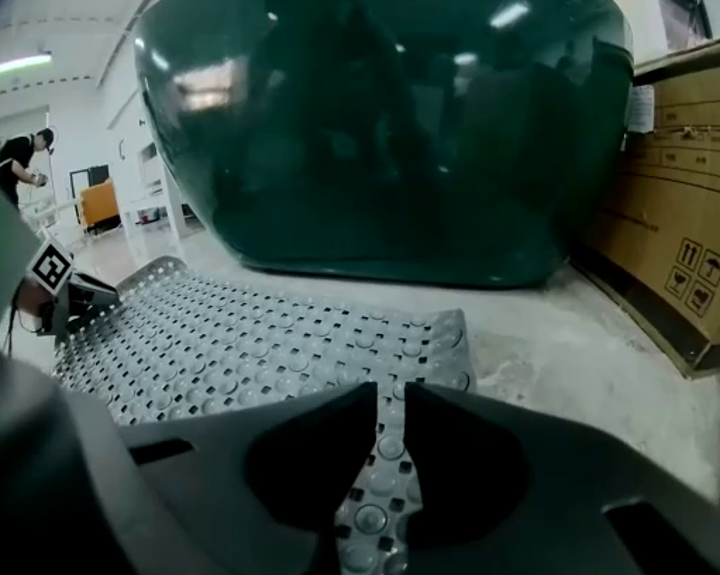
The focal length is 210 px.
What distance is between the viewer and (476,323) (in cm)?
27.3

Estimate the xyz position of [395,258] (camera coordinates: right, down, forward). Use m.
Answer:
(0.056, -0.046, 0.335)

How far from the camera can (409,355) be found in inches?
8.85

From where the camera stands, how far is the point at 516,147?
18.8cm

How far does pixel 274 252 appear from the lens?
1.288 feet

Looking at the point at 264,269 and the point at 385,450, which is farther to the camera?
the point at 264,269

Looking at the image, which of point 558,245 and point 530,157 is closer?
point 530,157

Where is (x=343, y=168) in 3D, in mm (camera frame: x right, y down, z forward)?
(-25, -155, 258)

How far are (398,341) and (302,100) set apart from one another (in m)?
0.316

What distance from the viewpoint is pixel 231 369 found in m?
0.219

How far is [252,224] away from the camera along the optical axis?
364 mm

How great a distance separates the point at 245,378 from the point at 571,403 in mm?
352

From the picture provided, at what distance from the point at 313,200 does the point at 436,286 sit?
0.245 metres

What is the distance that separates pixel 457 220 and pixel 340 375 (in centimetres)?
24.8

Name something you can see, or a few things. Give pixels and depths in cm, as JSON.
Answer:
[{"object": "dark green bathtub", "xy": [374, 110], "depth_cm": 20.2}]

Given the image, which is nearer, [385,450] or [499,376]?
[385,450]

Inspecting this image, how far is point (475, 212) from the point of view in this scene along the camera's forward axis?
25.6 cm

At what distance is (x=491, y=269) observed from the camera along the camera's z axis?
0.308 meters
